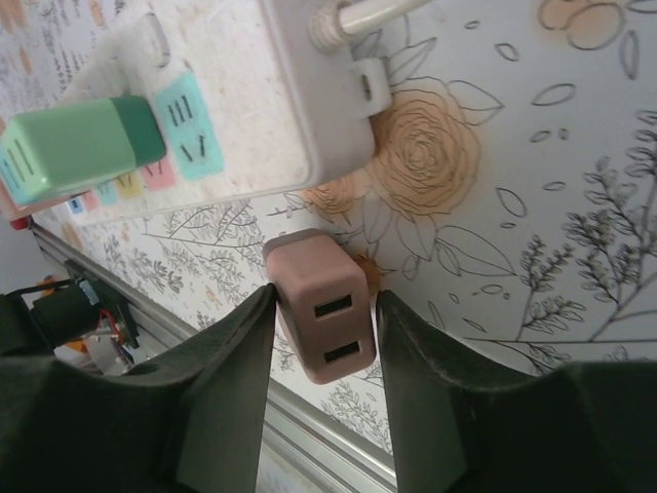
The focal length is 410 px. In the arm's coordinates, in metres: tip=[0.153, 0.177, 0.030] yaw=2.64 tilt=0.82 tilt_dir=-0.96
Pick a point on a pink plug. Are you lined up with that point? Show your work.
Pink plug: at (324, 317)
Going straight down, the gripper lands at: (325, 296)
Error right in the picture: about 0.011 m
Error up in the picture: about 0.005 m (as if seen from straight overhead; perspective puts the point's pixel below the landing spot)
Picture right, in the arm's axes = (cos(yaw), sin(yaw)) = (cos(2.64), sin(2.64)) = (-0.877, 0.481)
Picture up, in the arm's axes = (-sin(yaw), cos(yaw)) = (-0.481, -0.877)
Move = error right * picture right + error up * picture up = 0.011 * (-0.877, 0.481) + 0.005 * (-0.481, -0.877) = (-0.012, 0.001) m
New position = tip + move = (0.153, 0.177) + (-0.012, 0.001) = (0.141, 0.178) m
Length of the move = sqrt((-0.012)^2 + 0.001^2) = 0.012 m
Lined up (within 0.02 m)? 0.012 < 0.02, so yes
